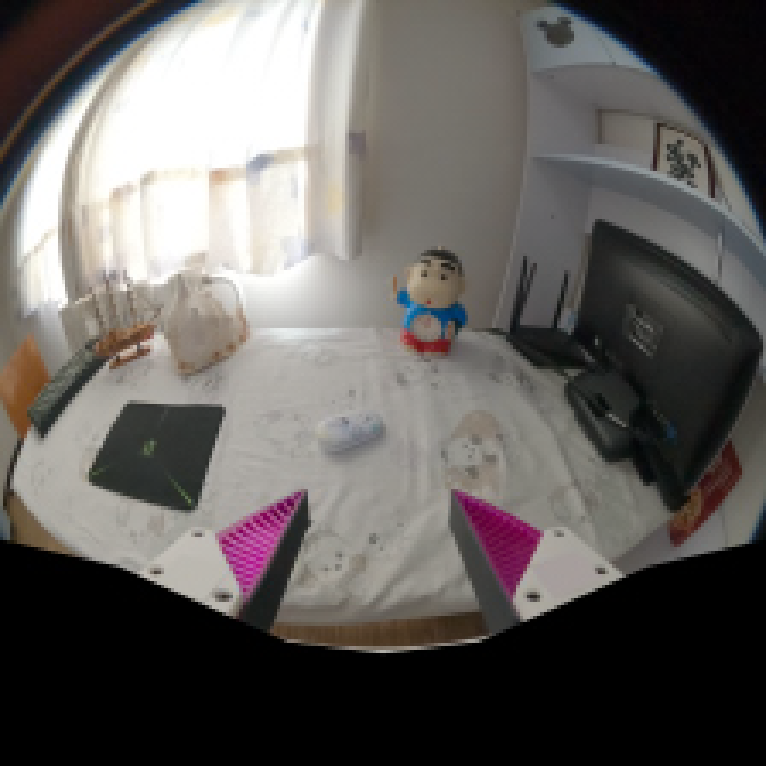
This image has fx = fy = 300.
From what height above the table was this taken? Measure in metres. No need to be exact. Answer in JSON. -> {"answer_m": 0.35}
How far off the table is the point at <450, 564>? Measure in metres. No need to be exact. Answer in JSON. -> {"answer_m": 0.00}
